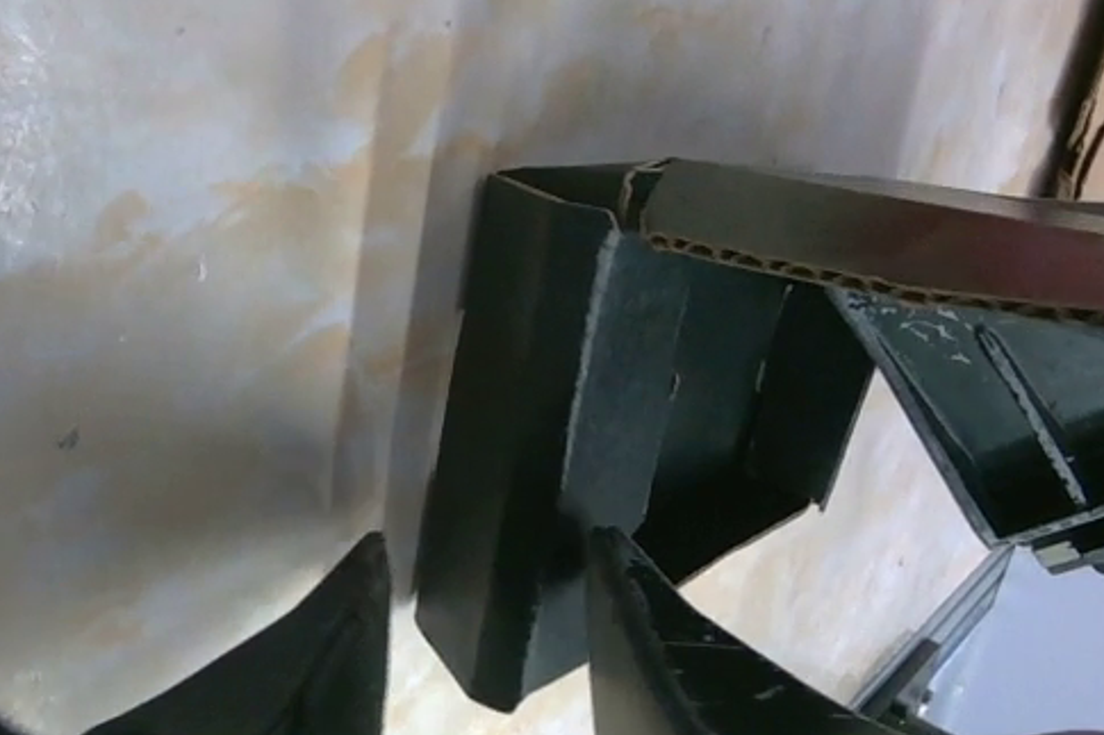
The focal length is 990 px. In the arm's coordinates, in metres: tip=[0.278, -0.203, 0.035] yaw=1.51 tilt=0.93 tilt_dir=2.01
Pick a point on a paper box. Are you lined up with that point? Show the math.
Paper box: pixel (497, 474)
Spot straight below the gripper: (392, 500)
Error right in the image ≈ 0.008 m
Error up in the image ≈ 0.007 m
Image right, in the arm's axes = (cos(yaw), sin(yaw)) = (cos(1.51), sin(1.51)) = (0.061, 0.998)
Image up, in the arm's axes = (-sin(yaw), cos(yaw)) = (-0.998, 0.061)
Move = error right · image right + error up · image up = 0.008 · (0.061, 0.998) + 0.007 · (-0.998, 0.061) = (-0.006, 0.008) m
Target = tip + move = (0.278, -0.203) + (-0.006, 0.008) = (0.272, -0.195) m
Length of the move = √((-0.006)² + 0.008²) = 0.010 m
Lined up (within 0.02 m)? 0.010 < 0.02, so yes
